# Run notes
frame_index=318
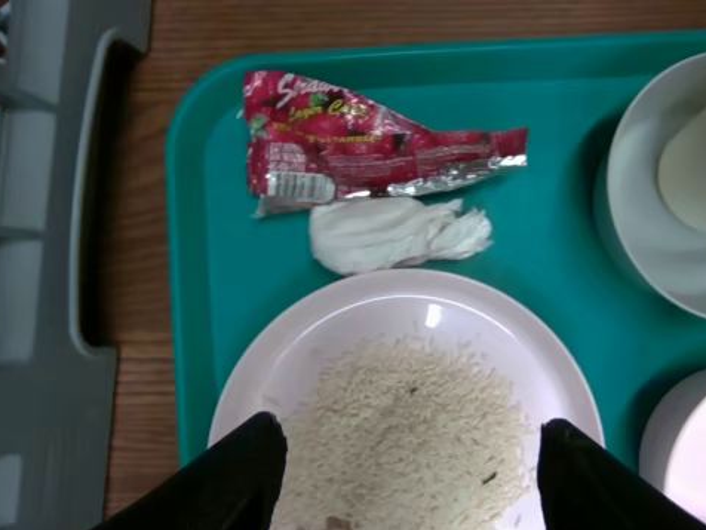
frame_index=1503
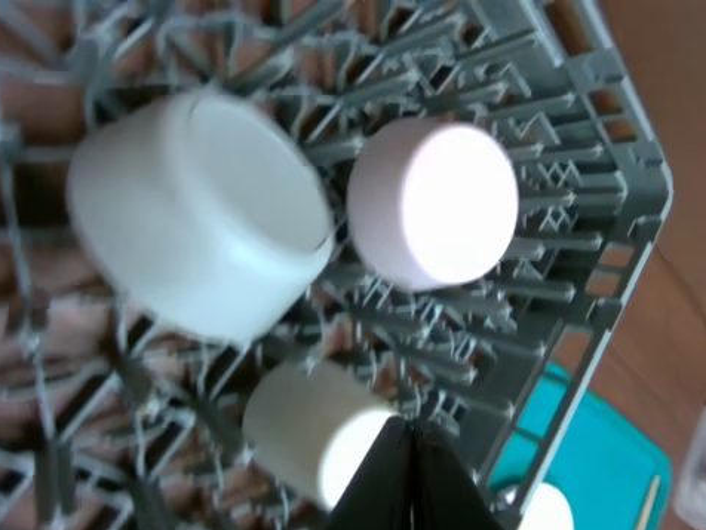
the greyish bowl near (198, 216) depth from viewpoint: 17.9 centimetres
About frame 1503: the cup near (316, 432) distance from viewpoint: 24.4 centimetres
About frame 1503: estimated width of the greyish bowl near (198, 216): 10.3 centimetres
